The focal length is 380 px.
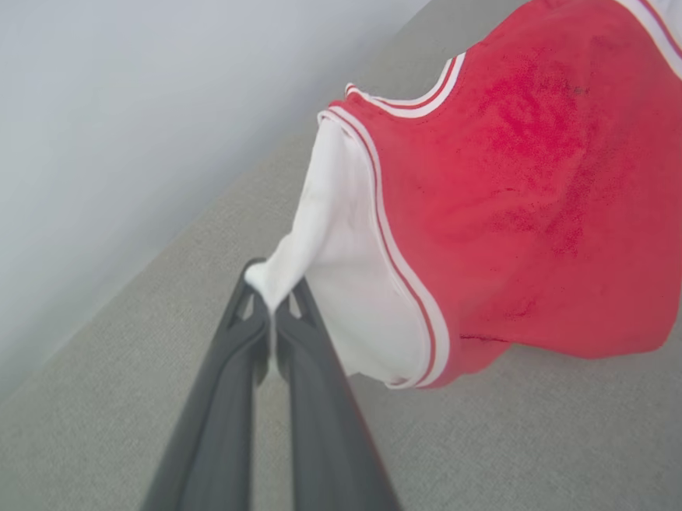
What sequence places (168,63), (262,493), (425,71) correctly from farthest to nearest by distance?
(425,71), (168,63), (262,493)

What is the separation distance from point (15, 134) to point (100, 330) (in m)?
0.230

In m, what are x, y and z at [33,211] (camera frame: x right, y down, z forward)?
(-0.372, -0.052, 0.411)

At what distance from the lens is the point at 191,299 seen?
1.225ft

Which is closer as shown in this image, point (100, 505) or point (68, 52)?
point (100, 505)

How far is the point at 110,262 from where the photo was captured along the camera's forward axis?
1.754 ft

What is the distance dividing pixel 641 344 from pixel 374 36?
2.163ft

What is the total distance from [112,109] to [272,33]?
0.860 feet

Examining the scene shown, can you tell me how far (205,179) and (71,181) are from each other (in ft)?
0.666

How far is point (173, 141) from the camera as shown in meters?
0.510

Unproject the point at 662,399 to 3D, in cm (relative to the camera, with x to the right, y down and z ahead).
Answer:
(24.6, 11.1, 31.7)

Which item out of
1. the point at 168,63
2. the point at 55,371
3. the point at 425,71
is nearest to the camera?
the point at 55,371

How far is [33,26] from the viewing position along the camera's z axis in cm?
31.9

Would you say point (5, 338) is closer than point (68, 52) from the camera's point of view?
No

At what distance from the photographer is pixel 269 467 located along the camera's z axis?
29.0 centimetres

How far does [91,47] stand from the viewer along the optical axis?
1.207 ft

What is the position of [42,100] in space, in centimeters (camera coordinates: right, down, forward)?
(-31.8, -16.6, 35.8)

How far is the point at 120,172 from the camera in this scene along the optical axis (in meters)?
0.472

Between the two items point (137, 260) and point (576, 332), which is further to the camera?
point (137, 260)

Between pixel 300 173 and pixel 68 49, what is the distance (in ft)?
0.925

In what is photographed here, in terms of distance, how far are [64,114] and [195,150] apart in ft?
0.623

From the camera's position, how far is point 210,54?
484 millimetres

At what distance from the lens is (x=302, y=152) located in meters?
0.467
